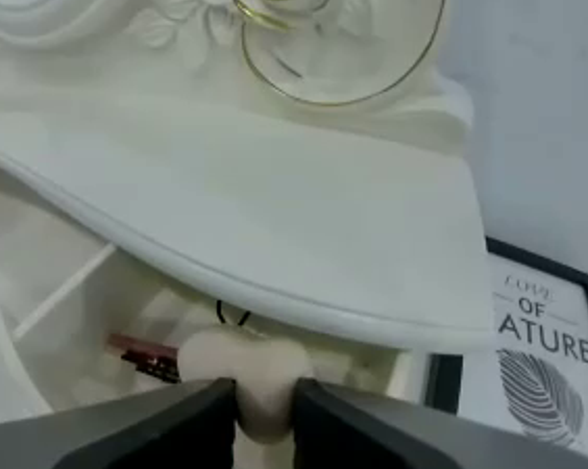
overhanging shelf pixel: <232, 203>
